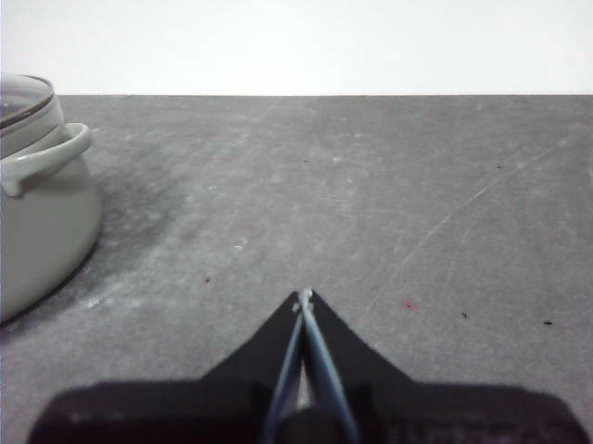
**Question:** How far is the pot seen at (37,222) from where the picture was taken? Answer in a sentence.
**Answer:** Along the camera's viewing axis, the pot seen at (37,222) is 28.9 cm out.

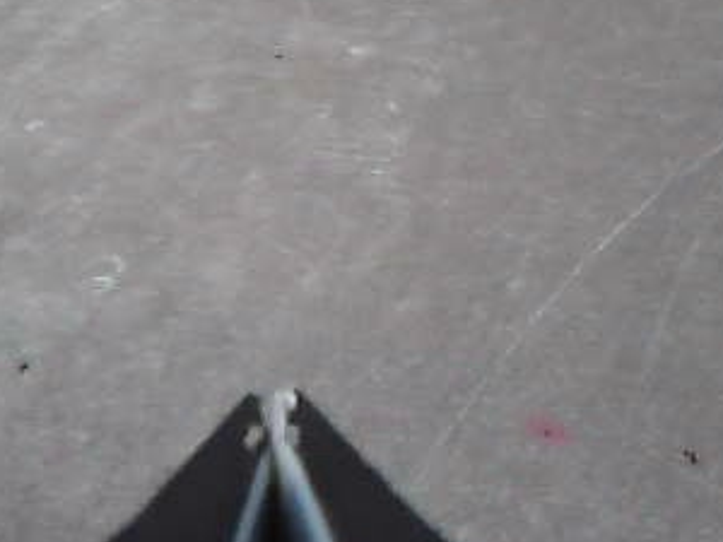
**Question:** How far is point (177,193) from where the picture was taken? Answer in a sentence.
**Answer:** Along the camera's viewing axis, point (177,193) is 41.5 cm out.

